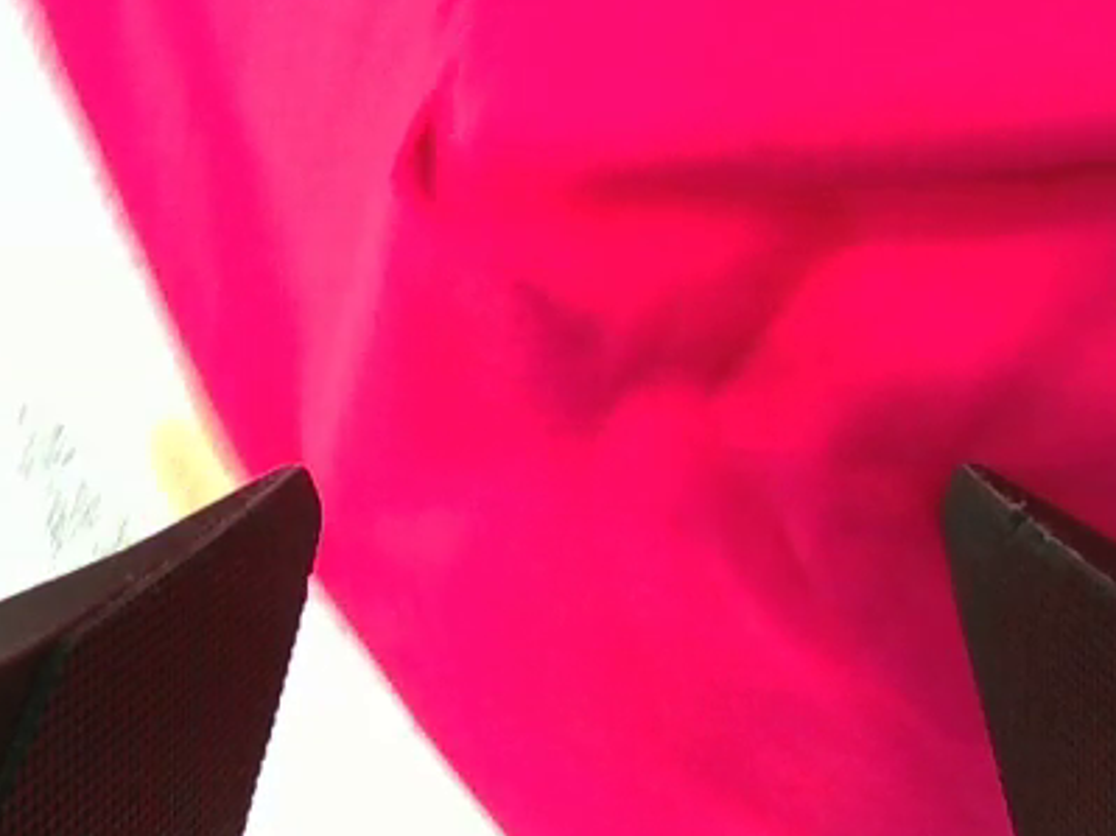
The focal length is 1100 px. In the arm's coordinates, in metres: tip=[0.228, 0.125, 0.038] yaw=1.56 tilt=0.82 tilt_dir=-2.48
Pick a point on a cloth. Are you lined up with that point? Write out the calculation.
Cloth: at (695, 501)
Where the gripper would land if lowered vertically: (719, 438)
Error right in the picture ~ -0.005 m
Error up in the picture ~ -0.012 m
Picture right, in the arm's axes = (cos(yaw), sin(yaw)) = (cos(1.56), sin(1.56)) = (0.011, 1.000)
Picture up, in the arm's axes = (-sin(yaw), cos(yaw)) = (-1.000, 0.011)
Move = error right * picture right + error up * picture up = -0.005 * (0.011, 1.000) + (-0.012) * (-1.000, 0.011) = (0.012, -0.005) m
New position = tip + move = (0.228, 0.125) + (0.012, -0.005) = (0.240, 0.120) m
Distance to move = sqrt(0.012**2 + (-0.005)**2) = 0.013 m
Lined up (within 0.02 m)? 0.013 < 0.02, so yes
